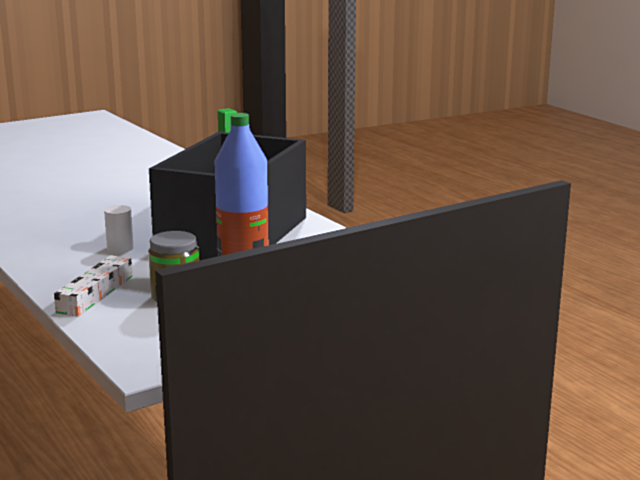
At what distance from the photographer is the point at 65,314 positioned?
5.519 feet

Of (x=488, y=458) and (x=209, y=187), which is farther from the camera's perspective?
(x=209, y=187)

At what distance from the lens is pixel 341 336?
1388 mm

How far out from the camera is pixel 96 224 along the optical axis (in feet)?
6.923

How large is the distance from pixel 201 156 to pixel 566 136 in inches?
148.90

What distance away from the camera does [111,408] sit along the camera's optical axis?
8.923ft

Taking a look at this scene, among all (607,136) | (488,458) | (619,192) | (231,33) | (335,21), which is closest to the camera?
(488,458)

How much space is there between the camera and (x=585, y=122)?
578.9 cm

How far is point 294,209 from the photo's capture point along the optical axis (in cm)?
207.8

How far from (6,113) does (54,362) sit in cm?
210.4

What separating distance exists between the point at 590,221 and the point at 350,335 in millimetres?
2975

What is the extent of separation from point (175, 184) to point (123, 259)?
17.4cm

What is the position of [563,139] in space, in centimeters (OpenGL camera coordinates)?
(130.2, 53.7, -542.6)

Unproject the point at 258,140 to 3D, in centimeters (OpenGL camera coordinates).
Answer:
(-12.8, 20.8, -211.8)

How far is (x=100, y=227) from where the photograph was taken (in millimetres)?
2092

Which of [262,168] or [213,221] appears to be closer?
[262,168]

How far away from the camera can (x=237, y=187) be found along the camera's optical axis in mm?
1683
